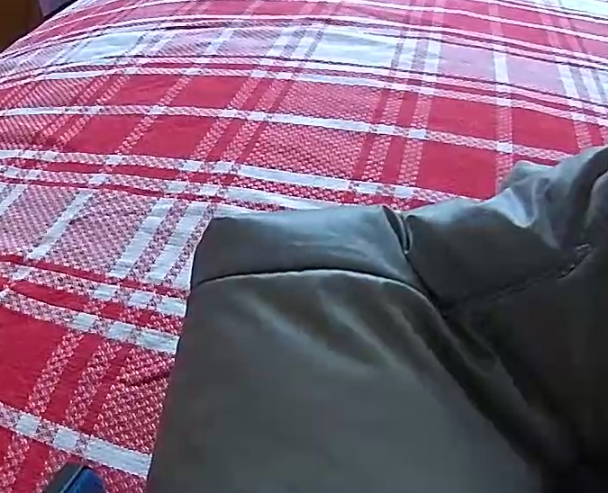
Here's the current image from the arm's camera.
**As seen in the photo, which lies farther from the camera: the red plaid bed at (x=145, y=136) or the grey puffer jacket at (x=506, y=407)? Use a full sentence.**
Measured from the camera, the farther of the red plaid bed at (x=145, y=136) and the grey puffer jacket at (x=506, y=407) is the red plaid bed.

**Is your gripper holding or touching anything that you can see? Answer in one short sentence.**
No, I can't see my gripper holding or touching anything.

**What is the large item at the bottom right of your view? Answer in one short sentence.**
It is a dark grey garment that looks like a jacket.

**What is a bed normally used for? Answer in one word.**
Sleeping

